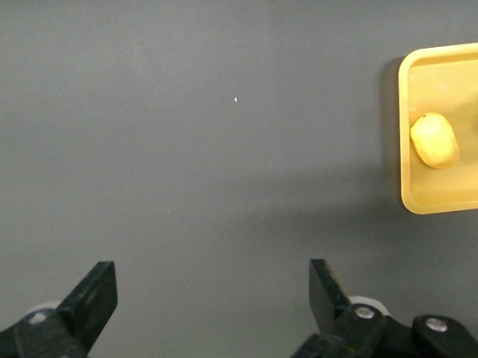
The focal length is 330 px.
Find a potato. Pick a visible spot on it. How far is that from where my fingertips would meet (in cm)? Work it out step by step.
Where the fingertips would meet: at (213, 281), depth ≈ 16.4 cm
Potato: at (432, 133), depth ≈ 50.6 cm
Ahead = object depth − fingertip depth = 50.6 − 16.4 = 34.2 cm
Right of the fingertips ≈ 31.4 cm
Down from the fingertips ≈ -9.7 cm
Distance = √(ahead² + right² + down²) = √(34.2² + 31.4² + (-9.7)²) = 47.4 cm
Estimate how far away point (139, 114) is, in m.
0.539
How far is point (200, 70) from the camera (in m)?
0.527
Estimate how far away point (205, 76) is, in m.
0.529
